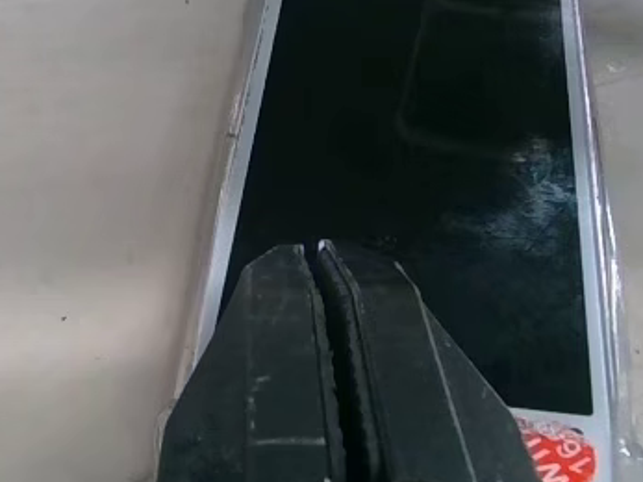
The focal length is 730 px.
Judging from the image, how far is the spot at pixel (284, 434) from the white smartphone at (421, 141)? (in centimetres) about 7.5 centimetres
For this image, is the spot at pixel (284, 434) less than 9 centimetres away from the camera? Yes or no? yes
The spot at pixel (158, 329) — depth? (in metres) about 0.110 metres
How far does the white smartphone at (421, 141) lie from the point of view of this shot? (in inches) about 4.9 inches
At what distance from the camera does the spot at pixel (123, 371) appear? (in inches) about 4.2 inches
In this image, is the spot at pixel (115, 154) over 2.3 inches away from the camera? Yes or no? yes
